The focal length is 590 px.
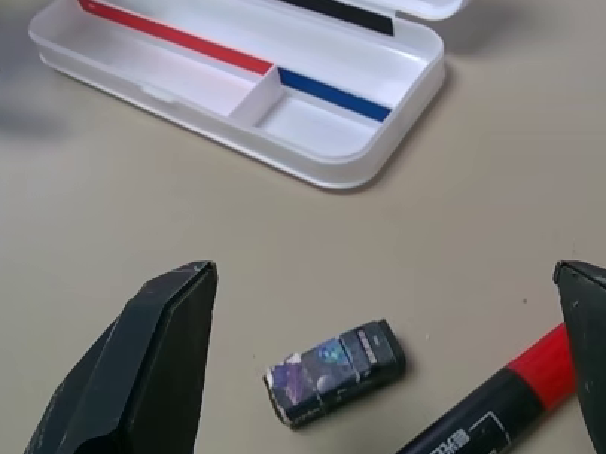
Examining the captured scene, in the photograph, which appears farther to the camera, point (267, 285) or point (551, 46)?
point (551, 46)

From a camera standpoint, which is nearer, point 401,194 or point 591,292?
point 591,292

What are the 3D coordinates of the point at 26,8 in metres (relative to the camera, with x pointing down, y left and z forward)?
(-0.122, 0.154, 0.339)

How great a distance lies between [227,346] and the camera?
0.197 m

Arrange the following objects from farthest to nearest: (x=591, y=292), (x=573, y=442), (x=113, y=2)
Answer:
1. (x=113, y=2)
2. (x=573, y=442)
3. (x=591, y=292)

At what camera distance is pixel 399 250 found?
0.685 feet

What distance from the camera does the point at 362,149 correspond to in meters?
0.225

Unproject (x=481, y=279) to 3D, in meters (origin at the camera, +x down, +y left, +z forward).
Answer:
(0.018, -0.061, 0.195)

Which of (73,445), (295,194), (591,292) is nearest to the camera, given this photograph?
(73,445)

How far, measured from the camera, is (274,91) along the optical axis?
26.1cm

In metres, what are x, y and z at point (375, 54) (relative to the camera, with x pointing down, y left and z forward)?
(-0.077, -0.033, 0.264)

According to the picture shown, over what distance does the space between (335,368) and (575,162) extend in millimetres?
121

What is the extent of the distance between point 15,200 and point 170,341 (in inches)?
7.31

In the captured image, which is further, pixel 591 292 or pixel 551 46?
pixel 551 46

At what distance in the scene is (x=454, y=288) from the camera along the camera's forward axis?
0.195 metres

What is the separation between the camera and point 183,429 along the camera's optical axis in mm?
99

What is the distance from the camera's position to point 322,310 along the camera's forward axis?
0.655ft

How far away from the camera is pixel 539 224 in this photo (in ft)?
0.665

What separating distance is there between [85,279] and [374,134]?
0.398ft

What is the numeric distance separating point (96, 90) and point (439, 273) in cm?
18.6

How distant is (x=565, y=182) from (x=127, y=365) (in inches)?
7.03

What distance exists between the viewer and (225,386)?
189 millimetres

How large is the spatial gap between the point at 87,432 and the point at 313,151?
0.165m
